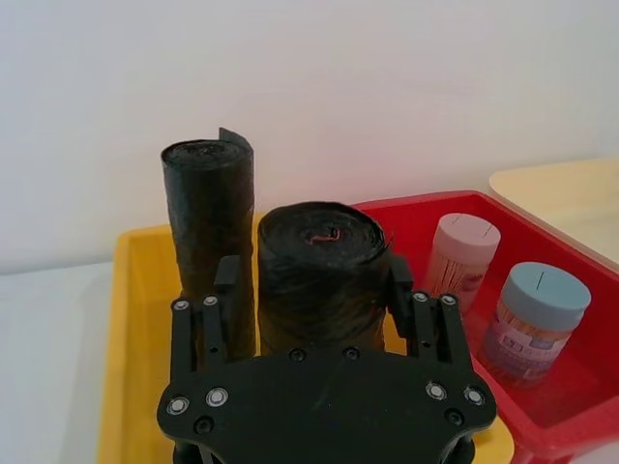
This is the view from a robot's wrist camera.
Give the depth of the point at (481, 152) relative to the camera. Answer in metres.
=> 0.504 m
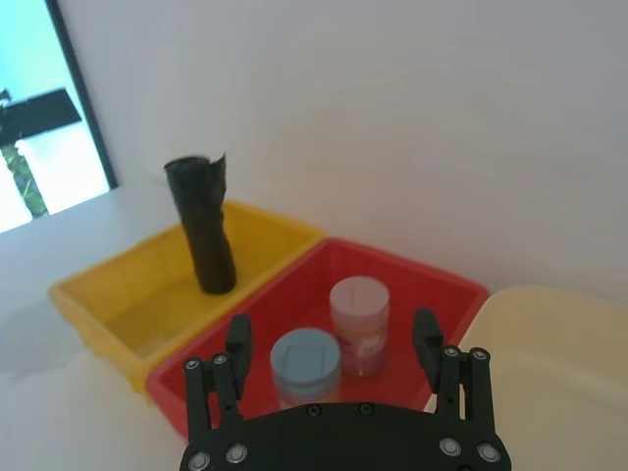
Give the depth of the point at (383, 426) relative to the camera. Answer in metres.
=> 0.106 m
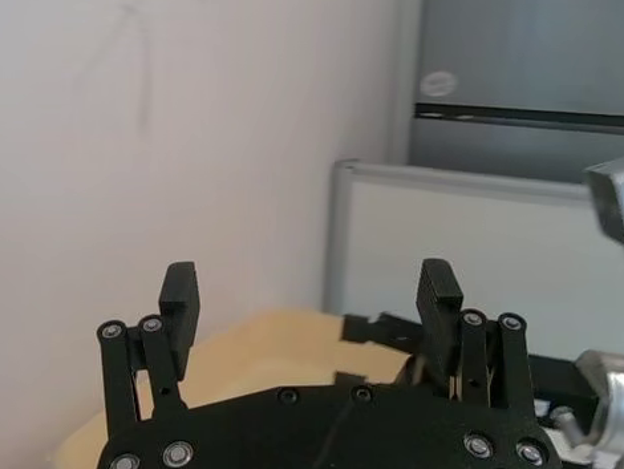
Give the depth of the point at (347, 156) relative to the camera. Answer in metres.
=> 1.021 m
